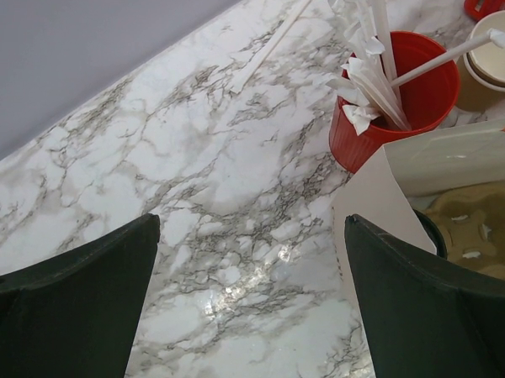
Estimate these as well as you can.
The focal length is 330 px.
Sideways adjustment for the straw at <497, 37>? [cm]
right by 18.1
Measured only along the gripper's pointing direction, how far away from the fingertips is the straw at <497, 37>? [cm]
15.8
